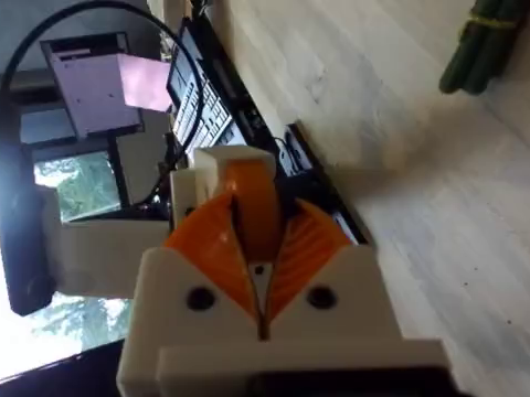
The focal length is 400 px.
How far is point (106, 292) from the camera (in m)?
0.310
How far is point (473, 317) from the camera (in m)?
0.304
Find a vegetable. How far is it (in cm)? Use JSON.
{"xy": [486, 50], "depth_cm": 23.7}
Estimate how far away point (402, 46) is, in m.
0.326
